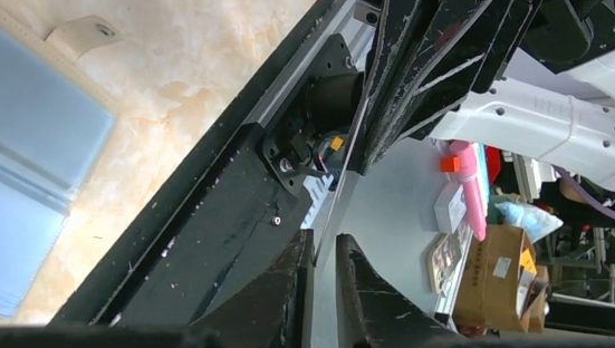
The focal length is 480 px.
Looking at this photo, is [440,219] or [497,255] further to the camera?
[497,255]

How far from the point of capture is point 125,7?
333mm

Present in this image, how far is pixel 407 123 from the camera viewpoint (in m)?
0.209

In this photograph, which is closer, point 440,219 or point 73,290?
point 73,290

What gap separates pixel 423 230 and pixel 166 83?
52.4 cm

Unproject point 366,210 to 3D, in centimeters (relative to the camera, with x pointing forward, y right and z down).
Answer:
(60.8, 7.5, 4.6)

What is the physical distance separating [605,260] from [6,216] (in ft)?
12.049

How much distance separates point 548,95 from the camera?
1.393 ft

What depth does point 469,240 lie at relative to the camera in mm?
955

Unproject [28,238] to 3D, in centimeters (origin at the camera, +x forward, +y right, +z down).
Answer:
(27.1, -15.5, 3.6)

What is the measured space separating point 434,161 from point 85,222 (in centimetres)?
62.1

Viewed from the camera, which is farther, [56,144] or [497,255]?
[497,255]

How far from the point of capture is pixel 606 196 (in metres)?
0.463

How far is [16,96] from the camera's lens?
0.880ft

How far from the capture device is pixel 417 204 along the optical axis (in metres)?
0.750

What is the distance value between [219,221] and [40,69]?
176 millimetres

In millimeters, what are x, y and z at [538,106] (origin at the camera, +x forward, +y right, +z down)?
(416, 202, -59)

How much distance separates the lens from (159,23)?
35.5cm

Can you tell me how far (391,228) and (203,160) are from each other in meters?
0.350

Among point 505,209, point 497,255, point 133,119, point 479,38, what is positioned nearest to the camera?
point 479,38

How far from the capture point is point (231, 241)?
41.1 cm

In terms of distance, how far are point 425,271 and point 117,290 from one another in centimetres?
55.8

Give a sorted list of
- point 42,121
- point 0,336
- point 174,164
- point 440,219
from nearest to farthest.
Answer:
point 0,336 → point 42,121 → point 174,164 → point 440,219
